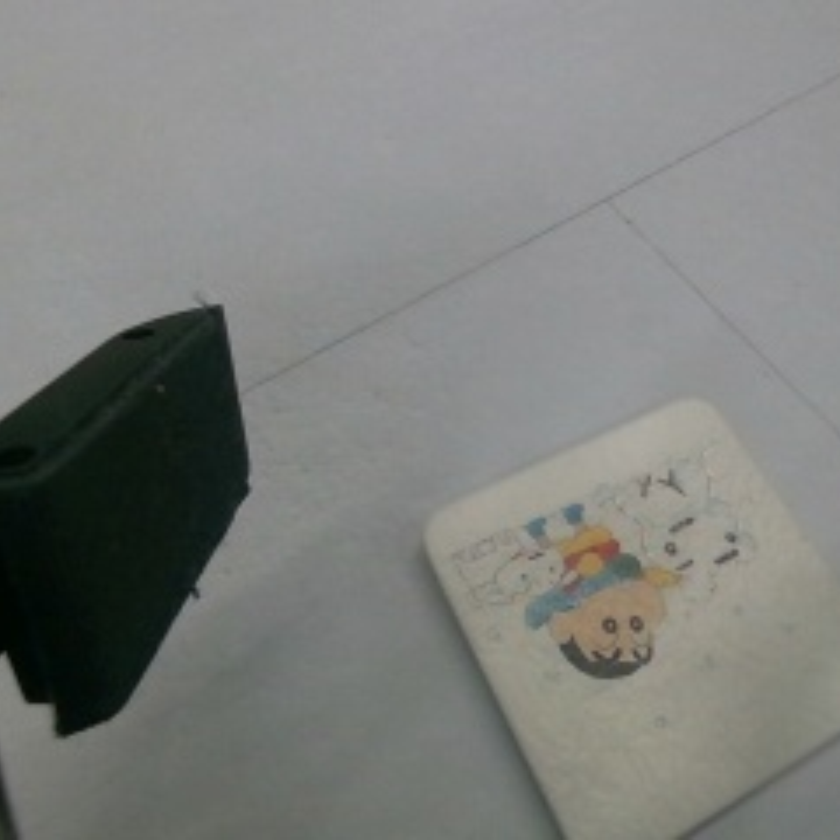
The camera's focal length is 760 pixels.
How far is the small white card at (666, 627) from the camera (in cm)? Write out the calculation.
Physical span ≈ 5.9 cm
Edge pixels: (575, 444), (748, 789)
Apparent span = √((748 − 575)² + (789 − 444)²) = 386 px
Depth = focal length × physical span / apparent span = 760 × 5.9 / 386 = 11.6 cm
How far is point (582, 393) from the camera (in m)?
0.143
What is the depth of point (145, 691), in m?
0.115
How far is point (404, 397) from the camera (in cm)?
14.1
